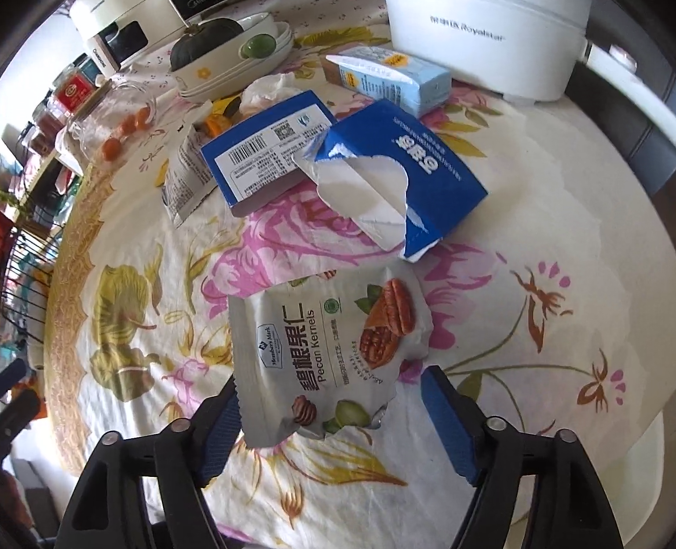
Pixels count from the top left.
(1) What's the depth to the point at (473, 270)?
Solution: 13.6 cm
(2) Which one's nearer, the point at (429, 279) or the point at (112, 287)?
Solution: the point at (429, 279)
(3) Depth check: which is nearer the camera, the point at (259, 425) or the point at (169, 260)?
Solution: the point at (259, 425)
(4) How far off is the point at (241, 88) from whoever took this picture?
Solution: 25.7 cm
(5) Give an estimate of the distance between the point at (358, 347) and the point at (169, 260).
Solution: 16.9 cm
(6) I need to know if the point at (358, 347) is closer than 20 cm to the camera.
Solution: yes
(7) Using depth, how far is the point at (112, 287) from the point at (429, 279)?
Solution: 26.9 cm
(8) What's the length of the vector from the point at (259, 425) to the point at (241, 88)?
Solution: 34.3 cm
